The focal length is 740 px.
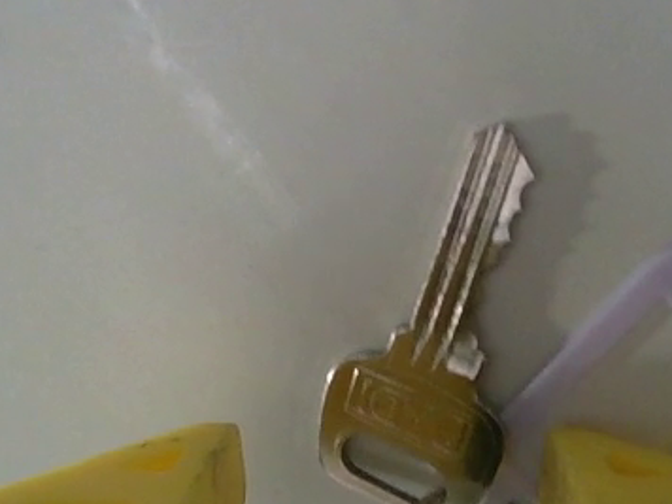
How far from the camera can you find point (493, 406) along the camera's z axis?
9.7 centimetres

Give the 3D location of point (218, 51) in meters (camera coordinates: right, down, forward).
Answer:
(-0.015, -0.026, 0.094)

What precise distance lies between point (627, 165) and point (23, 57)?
8.1cm

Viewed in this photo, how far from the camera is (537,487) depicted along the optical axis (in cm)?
9.8

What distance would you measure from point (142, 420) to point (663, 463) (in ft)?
0.24

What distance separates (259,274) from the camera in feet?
0.33

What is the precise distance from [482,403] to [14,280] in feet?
0.23

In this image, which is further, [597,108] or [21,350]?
[21,350]

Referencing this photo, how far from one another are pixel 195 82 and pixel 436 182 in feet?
0.11

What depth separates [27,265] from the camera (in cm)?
11.3

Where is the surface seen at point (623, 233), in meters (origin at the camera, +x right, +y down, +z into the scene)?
(0.034, -0.002, 0.086)

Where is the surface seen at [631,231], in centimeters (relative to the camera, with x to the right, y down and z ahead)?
(3.5, -0.2, 8.6)

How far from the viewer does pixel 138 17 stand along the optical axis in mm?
96

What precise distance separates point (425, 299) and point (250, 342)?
0.03 metres

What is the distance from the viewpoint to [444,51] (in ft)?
0.28

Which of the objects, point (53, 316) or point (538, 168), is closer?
point (538, 168)

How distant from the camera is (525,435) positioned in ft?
0.32

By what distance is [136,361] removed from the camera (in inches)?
4.40

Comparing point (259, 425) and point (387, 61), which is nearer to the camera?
point (387, 61)

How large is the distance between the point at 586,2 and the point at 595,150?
1.7cm

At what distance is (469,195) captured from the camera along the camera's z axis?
90 mm
